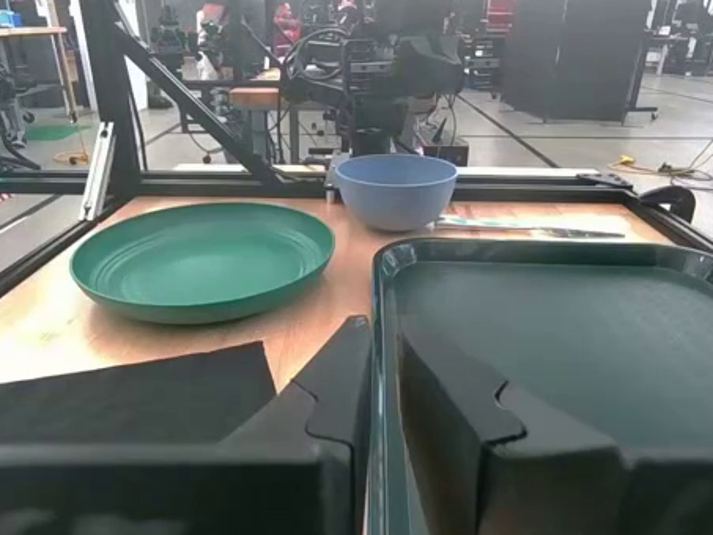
Find the distance between the spot at (600, 376) and the camera.
Answer:
37 cm
Camera distance of the spot at (676, 173)?
Answer:
362 cm
Camera distance of the spot at (591, 101)?
Answer:
471 cm
Tell me how far it is between the spot at (162, 252) and the spot at (95, 192).
Answer:
20 cm
The spot at (55, 47) or the spot at (95, 192): which one is nearer the camera?
Answer:
the spot at (95, 192)
Find the distance between the spot at (33, 32) and the camera.
Answer:
395 cm
Next, the distance between the spot at (600, 376) and the spot at (591, 101).
Answer:
502 cm
